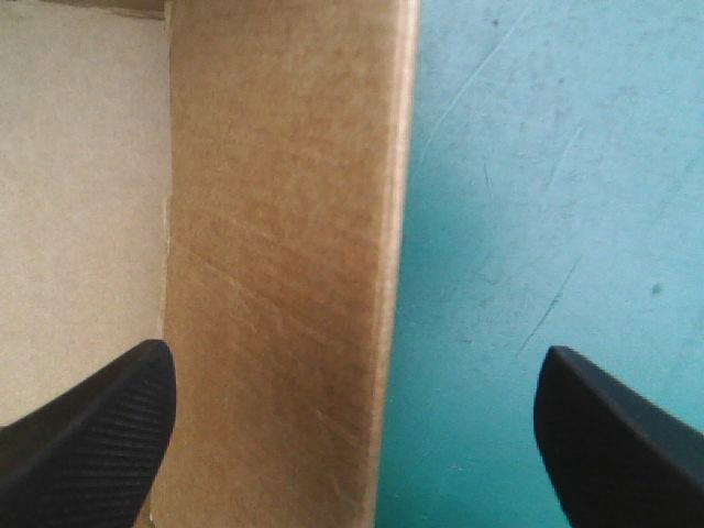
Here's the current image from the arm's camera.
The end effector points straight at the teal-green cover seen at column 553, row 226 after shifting seven centimetres to the right and one centimetre up.
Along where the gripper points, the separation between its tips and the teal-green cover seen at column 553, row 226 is nine centimetres.
